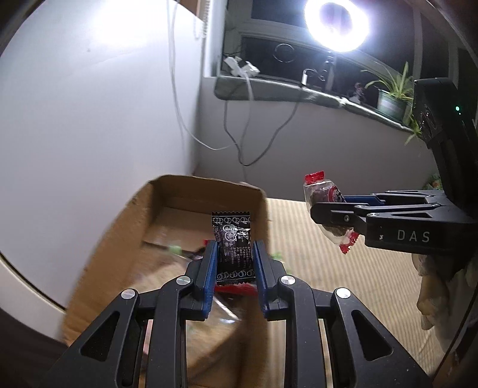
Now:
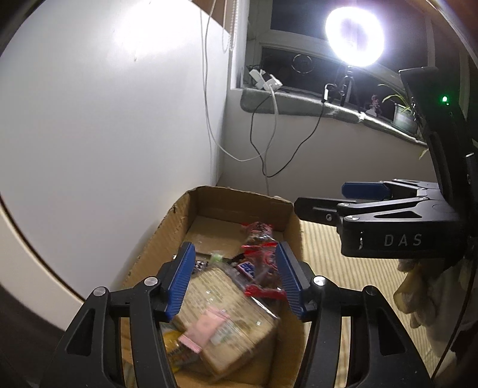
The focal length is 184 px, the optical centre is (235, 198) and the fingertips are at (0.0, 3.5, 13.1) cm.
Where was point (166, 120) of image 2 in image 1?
[126, 109]
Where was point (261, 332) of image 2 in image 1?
[222, 333]
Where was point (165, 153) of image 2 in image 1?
[126, 144]
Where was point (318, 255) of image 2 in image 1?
[291, 245]
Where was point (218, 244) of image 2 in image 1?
[182, 237]
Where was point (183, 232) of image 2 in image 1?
[147, 224]
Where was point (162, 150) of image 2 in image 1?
[122, 140]
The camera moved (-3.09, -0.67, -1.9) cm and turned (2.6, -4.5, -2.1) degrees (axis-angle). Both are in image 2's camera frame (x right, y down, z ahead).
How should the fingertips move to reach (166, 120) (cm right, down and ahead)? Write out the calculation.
Same point in image 1: (126, 109)
Lens distortion: too large to triangulate
Estimated depth ~ 24.0 cm
Right of the camera ~ -10.1 cm
Down from the camera ~ -11.5 cm
From the fingertips = (right, down, depth) - fingertips = (-10.1, -11.5, 24.0) - (0.0, 3.5, 13.1) = (-10.1, -15.0, 10.9) cm
Would closing now pinch that exact spot? no
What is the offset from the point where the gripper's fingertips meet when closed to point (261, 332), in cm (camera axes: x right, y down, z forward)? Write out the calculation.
Same point in image 1: (222, 333)
Lens distortion: too large to triangulate
Estimated depth ~ 14.1 cm
Right of the camera ~ 2.5 cm
Down from the camera ~ 12.9 cm
From the fingertips = (right, down, depth) - fingertips = (2.5, 12.9, 14.1) - (0.0, 3.5, 13.1) = (2.5, 9.4, 1.0) cm
Would closing now pinch that exact spot? no
